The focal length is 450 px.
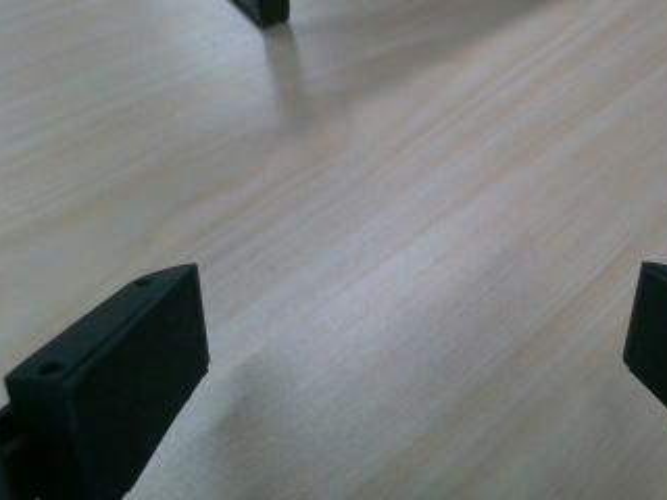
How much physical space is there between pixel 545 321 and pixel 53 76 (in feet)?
0.66

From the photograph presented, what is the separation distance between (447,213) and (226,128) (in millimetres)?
86

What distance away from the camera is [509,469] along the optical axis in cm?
11.8

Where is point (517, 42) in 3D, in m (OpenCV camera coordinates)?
(0.080, -0.090, 0.188)

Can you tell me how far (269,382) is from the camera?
12.9 cm

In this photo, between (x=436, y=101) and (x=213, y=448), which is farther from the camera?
(x=436, y=101)

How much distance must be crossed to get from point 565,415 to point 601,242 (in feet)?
0.19

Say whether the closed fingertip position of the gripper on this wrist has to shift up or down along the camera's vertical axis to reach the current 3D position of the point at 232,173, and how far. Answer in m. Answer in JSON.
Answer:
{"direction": "up", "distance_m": 0.034}

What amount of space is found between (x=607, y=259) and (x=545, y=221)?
23 millimetres

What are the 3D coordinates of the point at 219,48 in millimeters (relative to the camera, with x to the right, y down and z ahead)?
(-46, -83, 190)

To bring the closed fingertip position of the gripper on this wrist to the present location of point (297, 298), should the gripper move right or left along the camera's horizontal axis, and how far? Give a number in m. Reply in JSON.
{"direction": "left", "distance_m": 0.030}

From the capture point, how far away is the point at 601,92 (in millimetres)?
174

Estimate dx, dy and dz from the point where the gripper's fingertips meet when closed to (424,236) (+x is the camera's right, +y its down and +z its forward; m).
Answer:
(0.011, -0.012, 0.034)

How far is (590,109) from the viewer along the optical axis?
0.560 feet

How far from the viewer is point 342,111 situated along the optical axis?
172mm

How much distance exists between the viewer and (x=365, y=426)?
4.87 inches

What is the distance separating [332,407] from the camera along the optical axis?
0.412 feet

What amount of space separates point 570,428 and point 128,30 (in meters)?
0.22

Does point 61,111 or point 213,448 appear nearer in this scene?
point 213,448

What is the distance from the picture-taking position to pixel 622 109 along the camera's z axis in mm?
170

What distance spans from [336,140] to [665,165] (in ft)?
0.40

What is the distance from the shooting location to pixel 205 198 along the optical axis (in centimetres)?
15.6

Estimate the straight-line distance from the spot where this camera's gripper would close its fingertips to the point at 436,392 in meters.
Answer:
0.04

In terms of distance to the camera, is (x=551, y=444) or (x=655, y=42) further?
(x=655, y=42)

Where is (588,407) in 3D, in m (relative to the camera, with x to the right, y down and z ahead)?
(0.073, 0.045, 0.122)
